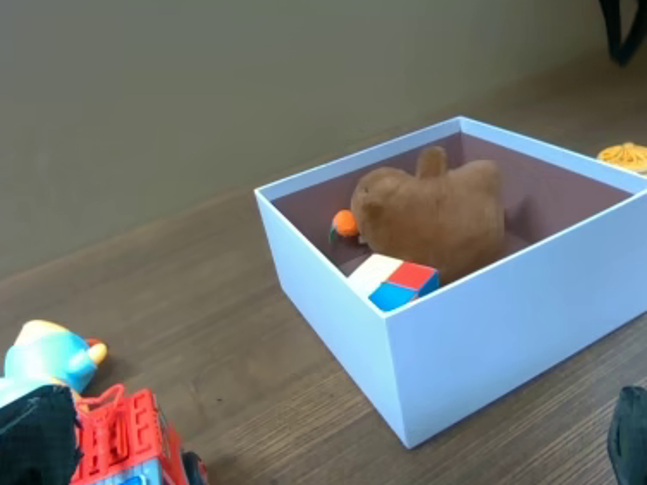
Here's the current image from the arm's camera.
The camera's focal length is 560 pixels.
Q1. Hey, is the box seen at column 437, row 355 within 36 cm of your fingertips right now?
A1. Yes

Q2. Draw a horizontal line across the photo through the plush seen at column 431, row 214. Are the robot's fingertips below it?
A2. Yes

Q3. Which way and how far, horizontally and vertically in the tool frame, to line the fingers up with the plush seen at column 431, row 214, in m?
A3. 0.060 m to the right, then 0.098 m down

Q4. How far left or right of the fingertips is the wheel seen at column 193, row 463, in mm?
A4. 75 mm to the left

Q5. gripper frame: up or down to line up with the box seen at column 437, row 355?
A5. Down

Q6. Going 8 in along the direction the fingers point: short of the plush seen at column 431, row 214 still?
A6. Yes

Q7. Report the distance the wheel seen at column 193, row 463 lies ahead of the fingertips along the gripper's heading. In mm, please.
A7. 123 mm

